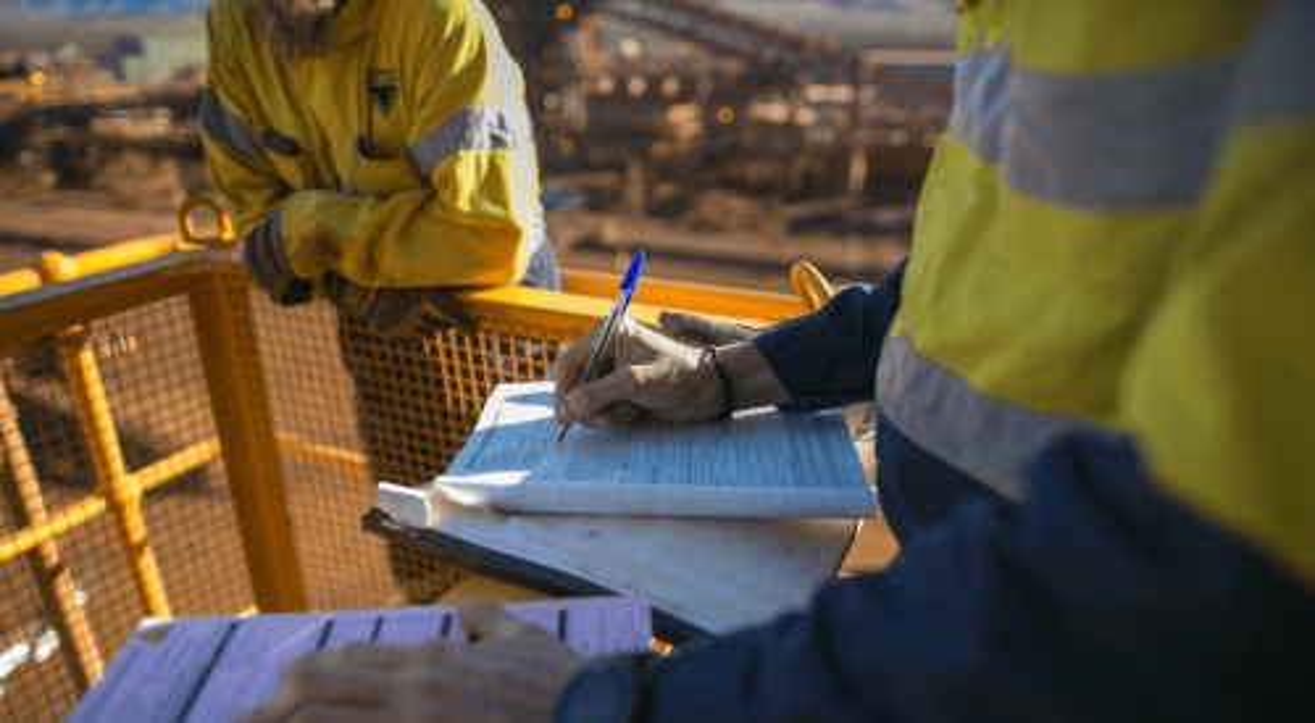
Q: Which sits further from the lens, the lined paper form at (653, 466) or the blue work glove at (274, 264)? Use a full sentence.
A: From the camera's viewpoint, the farther of the blue work glove at (274, 264) and the lined paper form at (653, 466) is the blue work glove.
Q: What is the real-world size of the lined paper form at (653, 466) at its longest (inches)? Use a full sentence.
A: Based on the photo, the length of the lined paper form at (653, 466) is estimated at 11.3in.
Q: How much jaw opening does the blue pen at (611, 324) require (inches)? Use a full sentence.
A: The width across the blue pen at (611, 324) works out to 0.3in.
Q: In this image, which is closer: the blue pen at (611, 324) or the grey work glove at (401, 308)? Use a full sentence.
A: Depth-wise, of the blue pen at (611, 324) and the grey work glove at (401, 308), the nearer is the blue pen.
